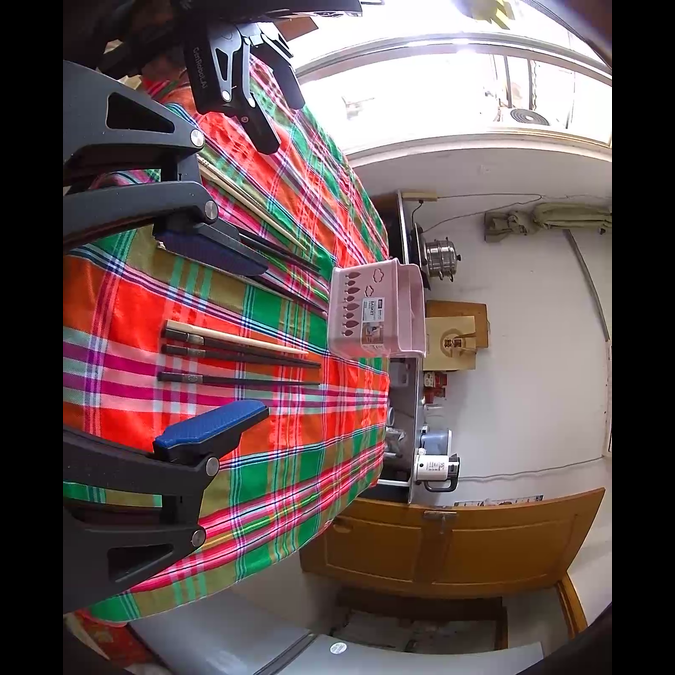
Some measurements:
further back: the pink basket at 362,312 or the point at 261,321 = The pink basket at 362,312
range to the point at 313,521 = 0.31 m
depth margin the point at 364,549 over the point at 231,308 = 0.96 m
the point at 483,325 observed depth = 1.52 m
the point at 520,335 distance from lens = 1.42 m
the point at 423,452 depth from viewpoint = 1.25 m
